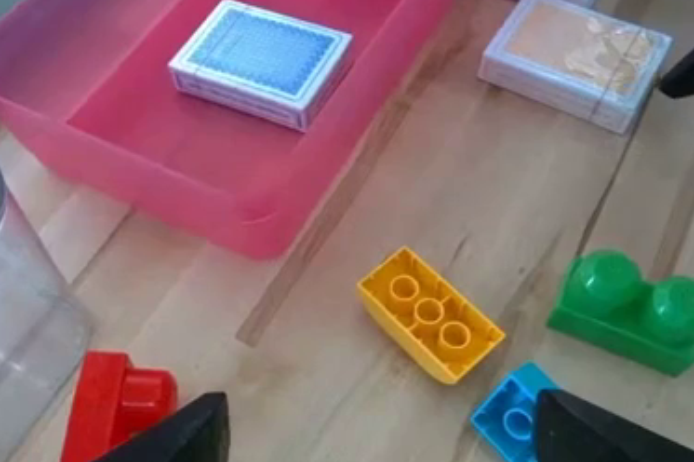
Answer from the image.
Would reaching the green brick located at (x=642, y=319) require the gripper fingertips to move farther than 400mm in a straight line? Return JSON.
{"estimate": false}
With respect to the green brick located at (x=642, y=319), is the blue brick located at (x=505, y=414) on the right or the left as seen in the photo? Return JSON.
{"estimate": "left"}
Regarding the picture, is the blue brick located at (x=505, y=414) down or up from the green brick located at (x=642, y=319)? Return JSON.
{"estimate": "down"}
